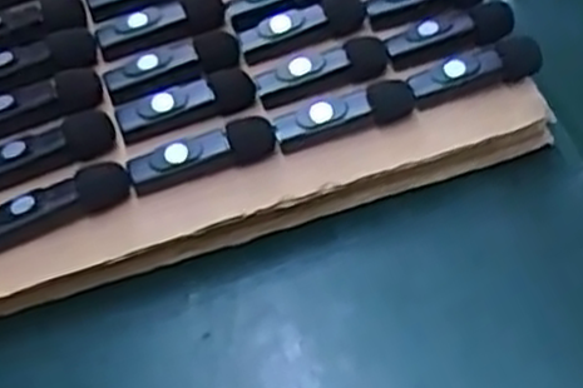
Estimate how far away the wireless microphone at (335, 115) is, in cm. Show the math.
Edges: (275, 132), (413, 94)
Actual size across the view ≈ 6.5 cm
Size in pixels = √((413 - 275)² + (132 - 94)²) = 143 px
Focal length ≈ 900 px
Depth = focal length · actual size / size in pixels = 900 · 6.5 / 143 = 40.9 cm
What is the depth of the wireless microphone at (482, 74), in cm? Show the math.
Edges: (412, 93), (540, 50)
Actual size across the view ≈ 6.4 cm
Size in pixels = √((540 - 412)² + (93 - 50)²) = 135 px
Depth = focal length · actual size / size in pixels = 900 · 6.4 / 135 = 42.7 cm
